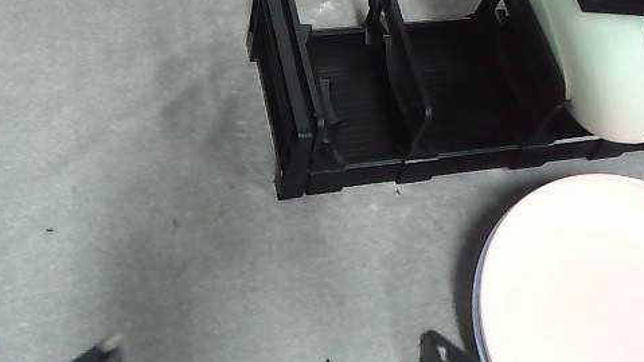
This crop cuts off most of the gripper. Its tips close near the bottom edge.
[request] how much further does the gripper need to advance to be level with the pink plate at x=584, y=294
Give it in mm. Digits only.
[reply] 236
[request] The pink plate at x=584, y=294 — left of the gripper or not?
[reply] no
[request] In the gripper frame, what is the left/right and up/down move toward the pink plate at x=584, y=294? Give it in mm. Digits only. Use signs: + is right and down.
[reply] 193, 115
